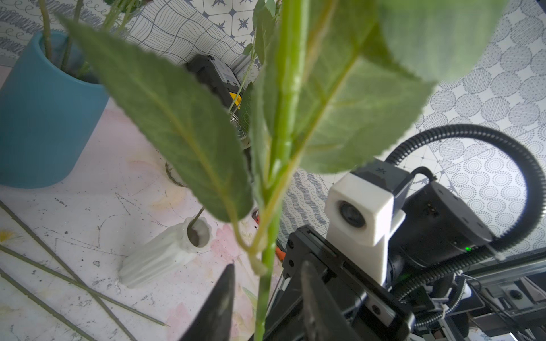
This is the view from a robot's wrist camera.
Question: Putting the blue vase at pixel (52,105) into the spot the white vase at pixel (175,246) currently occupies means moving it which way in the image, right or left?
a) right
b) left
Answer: a) right

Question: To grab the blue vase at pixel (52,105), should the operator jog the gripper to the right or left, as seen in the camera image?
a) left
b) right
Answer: a) left

